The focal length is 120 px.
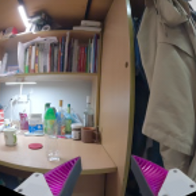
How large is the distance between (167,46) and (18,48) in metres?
1.012

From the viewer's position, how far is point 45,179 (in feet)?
0.259

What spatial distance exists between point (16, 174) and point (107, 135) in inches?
33.83

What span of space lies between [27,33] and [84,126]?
904 mm

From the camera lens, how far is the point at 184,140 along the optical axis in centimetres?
19.6

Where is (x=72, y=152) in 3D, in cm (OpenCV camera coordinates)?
(-14.0, 28.2, 57.1)

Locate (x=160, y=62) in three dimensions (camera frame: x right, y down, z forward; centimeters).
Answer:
(15.5, -9.4, 26.2)

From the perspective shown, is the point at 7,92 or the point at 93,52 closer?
the point at 93,52

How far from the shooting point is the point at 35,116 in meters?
0.859

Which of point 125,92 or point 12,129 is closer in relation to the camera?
point 125,92

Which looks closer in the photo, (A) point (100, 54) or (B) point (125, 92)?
(B) point (125, 92)

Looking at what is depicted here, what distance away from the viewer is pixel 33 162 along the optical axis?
1.270 ft

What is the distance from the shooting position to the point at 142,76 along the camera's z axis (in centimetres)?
36.2

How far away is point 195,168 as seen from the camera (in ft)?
0.557

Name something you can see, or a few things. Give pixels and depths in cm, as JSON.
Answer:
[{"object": "cup", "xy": [10, 137], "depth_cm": 50.6}, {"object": "beige coat", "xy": [181, 62], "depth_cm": 22.6}, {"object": "wooden shelf", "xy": [55, 75], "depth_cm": 79.0}, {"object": "pale wooden desk", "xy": [15, 157], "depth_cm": 39.0}, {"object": "bookshelf", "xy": [55, 53], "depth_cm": 82.1}, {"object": "green bottle", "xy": [50, 119], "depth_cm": 45.2}]

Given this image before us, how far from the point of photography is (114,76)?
1.778 feet

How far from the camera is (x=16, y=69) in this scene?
2.888 ft

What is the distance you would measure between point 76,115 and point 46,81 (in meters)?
0.497
